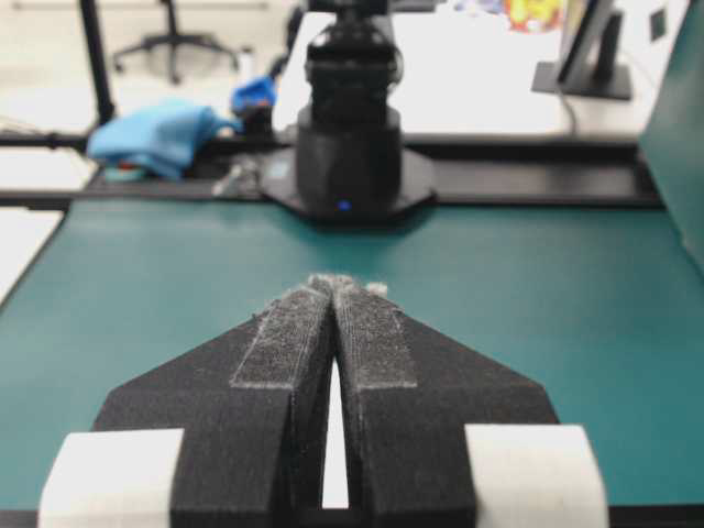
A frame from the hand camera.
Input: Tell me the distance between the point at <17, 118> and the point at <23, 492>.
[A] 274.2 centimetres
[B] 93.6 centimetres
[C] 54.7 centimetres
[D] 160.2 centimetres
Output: A
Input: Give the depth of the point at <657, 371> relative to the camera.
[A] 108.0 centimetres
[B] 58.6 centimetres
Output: B
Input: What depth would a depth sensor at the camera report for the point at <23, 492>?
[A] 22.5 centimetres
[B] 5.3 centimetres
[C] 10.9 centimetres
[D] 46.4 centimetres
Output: D
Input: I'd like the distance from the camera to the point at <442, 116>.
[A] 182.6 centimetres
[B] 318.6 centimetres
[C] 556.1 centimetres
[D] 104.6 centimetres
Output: D
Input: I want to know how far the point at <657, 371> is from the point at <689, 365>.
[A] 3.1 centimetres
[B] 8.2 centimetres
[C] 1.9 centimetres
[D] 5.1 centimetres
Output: A
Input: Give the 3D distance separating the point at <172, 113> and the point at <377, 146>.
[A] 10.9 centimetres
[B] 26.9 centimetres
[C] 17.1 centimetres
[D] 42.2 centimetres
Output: B
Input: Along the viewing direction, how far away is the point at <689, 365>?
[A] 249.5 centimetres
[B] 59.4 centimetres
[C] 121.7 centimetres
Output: B
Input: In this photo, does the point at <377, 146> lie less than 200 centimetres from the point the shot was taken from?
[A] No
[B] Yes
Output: B
